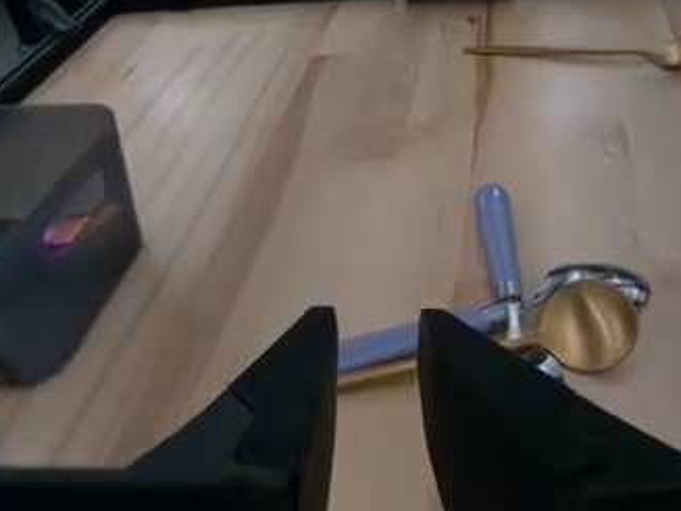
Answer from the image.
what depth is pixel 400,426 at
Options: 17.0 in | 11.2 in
11.2 in
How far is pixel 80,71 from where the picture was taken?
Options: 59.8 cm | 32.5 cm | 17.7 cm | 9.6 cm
59.8 cm
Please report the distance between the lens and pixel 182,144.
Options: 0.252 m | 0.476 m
0.476 m
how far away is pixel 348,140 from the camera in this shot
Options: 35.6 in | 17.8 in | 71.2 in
17.8 in
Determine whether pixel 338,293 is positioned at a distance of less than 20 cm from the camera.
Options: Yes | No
No
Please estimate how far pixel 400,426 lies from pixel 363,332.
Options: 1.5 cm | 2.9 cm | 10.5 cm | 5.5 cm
5.5 cm
